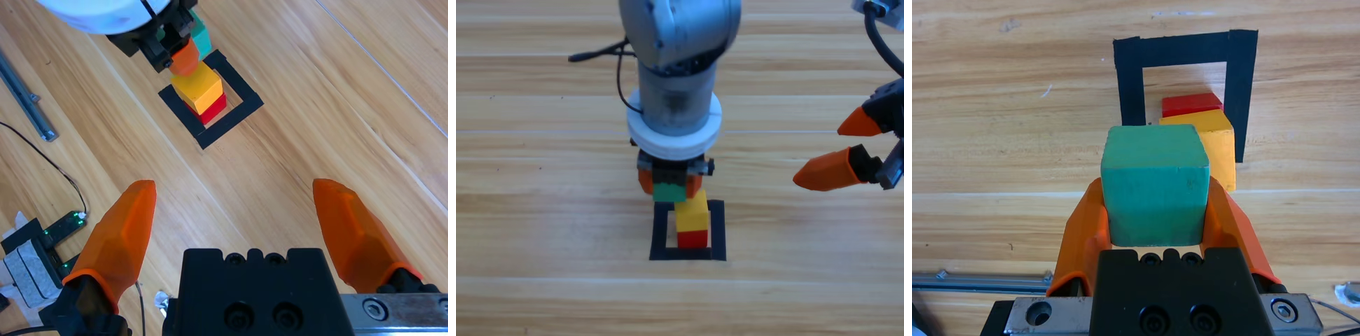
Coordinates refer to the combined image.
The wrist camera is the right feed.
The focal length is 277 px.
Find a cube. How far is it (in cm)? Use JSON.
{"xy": [1153, 183], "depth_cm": 10.6}
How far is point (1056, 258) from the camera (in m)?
0.31
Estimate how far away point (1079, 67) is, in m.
0.21
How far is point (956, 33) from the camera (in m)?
0.21
